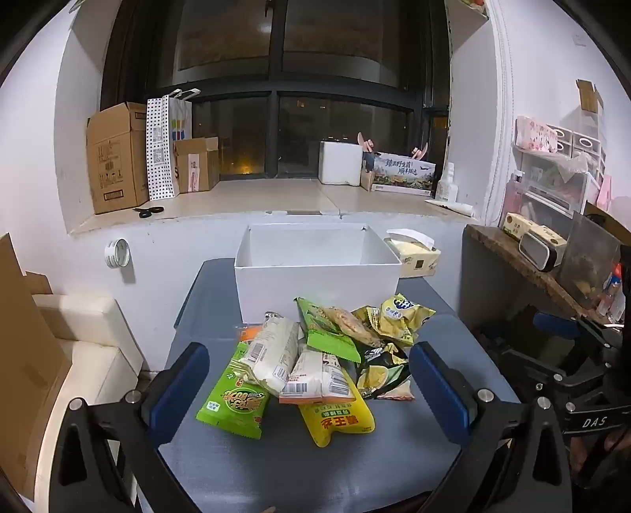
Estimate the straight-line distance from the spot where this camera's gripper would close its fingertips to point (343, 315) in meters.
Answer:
0.223

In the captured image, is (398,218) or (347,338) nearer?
(347,338)

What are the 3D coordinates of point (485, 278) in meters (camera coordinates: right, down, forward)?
(0.765, 0.024, 0.867)

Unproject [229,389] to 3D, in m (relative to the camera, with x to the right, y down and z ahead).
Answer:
(-0.104, 0.148, 0.273)

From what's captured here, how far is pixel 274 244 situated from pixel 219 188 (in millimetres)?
481

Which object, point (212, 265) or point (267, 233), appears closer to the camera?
point (267, 233)

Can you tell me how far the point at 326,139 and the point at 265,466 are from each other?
119.4 cm

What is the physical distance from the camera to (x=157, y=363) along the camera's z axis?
2.735 ft

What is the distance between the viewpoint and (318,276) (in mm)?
396

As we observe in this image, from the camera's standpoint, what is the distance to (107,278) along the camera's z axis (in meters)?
0.603

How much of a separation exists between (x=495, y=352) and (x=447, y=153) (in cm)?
96.8

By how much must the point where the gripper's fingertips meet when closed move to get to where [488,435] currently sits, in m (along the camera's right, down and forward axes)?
(0.054, 0.014, -0.084)

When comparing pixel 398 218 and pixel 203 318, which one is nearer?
pixel 203 318

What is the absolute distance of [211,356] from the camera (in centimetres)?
35.8

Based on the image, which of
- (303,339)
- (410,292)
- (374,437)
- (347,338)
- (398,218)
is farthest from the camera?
(398,218)

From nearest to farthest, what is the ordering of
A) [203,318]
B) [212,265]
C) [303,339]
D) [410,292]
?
[303,339]
[203,318]
[410,292]
[212,265]

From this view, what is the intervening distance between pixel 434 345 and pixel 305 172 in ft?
3.204

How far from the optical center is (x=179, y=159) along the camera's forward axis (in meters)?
0.745

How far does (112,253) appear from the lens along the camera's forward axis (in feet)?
1.634

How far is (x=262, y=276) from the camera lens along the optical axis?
1.257ft

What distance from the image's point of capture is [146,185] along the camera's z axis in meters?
0.709

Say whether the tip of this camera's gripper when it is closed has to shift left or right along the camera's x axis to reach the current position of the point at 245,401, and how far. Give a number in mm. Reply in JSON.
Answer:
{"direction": "left", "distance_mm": 79}

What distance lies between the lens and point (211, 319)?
0.434 m

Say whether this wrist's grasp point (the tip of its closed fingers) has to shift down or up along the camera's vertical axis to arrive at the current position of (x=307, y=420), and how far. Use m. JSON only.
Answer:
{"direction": "down", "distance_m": 0.151}

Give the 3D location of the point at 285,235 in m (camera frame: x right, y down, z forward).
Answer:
(-0.061, -0.089, 0.568)

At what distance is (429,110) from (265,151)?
33.11 inches

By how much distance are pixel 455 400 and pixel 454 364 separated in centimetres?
37.3
